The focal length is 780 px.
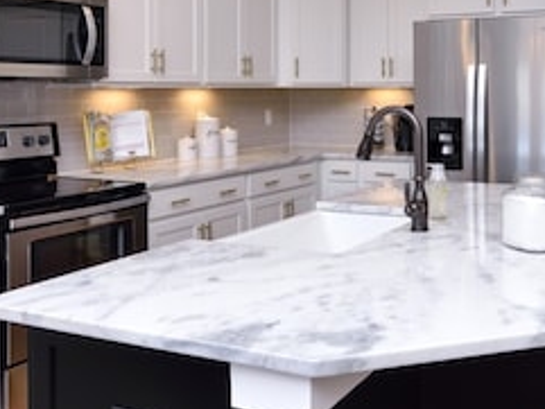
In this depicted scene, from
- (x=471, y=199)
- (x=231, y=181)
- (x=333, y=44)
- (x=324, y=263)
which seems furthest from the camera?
(x=333, y=44)

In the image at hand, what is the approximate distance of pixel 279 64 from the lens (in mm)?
5005

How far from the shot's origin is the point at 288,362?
1143 millimetres

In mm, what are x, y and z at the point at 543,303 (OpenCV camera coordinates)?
(492, 178, 1402)

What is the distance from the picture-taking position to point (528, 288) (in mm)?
1518

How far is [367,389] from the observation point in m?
1.50

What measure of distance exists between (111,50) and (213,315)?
8.55 ft

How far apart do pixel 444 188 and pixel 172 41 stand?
2.17 m

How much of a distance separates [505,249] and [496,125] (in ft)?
8.00

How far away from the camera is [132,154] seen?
164 inches

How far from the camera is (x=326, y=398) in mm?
1205

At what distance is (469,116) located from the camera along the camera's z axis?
4241 mm

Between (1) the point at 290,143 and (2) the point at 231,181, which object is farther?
(1) the point at 290,143

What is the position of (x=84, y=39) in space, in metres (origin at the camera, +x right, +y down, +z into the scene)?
(-0.80, -0.72, 3.39)

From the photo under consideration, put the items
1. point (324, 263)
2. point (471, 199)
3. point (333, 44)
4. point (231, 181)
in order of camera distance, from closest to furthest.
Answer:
point (324, 263), point (471, 199), point (231, 181), point (333, 44)

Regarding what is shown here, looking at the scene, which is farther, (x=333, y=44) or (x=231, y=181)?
(x=333, y=44)

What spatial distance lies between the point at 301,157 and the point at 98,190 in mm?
1894

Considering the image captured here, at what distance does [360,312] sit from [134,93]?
3.20 meters

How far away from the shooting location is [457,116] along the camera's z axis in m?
4.29

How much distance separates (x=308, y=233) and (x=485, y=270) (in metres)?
0.85

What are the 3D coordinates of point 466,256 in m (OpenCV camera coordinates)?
(0.46, 0.12, 1.82)

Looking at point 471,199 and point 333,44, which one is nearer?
point 471,199

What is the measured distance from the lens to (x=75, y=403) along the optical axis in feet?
5.05
